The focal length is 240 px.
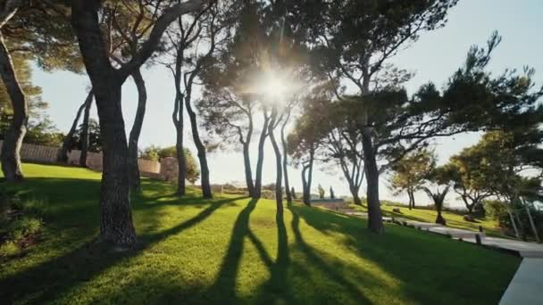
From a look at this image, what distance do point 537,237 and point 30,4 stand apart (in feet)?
102

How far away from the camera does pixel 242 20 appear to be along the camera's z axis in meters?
9.89

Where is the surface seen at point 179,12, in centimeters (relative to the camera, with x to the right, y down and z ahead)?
(-220, -335, 573)

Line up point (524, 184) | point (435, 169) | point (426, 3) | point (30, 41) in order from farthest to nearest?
point (435, 169), point (524, 184), point (30, 41), point (426, 3)

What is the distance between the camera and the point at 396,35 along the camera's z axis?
903 centimetres

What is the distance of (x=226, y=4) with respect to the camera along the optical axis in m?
13.0

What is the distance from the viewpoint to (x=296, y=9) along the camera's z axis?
9070 mm

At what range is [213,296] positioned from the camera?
3707 mm

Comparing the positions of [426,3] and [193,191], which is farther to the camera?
[193,191]

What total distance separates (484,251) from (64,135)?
143 feet

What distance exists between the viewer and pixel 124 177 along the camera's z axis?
492 cm

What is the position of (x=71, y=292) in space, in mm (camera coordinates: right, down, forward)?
(-2798, 1959, 3369)

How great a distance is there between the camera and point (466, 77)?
24.9 ft

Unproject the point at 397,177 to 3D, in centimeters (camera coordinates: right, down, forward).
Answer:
(1845, 359, 3509)

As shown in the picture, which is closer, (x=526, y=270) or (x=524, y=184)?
(x=526, y=270)

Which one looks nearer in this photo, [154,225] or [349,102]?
[154,225]

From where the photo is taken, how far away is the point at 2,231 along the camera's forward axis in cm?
438

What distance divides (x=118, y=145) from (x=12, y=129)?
6.32 m

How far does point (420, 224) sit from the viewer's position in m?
17.1

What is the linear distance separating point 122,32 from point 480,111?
14.9 m

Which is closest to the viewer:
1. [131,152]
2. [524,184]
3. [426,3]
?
[426,3]

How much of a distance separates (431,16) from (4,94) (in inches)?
1212

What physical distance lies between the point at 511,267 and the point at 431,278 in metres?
4.37
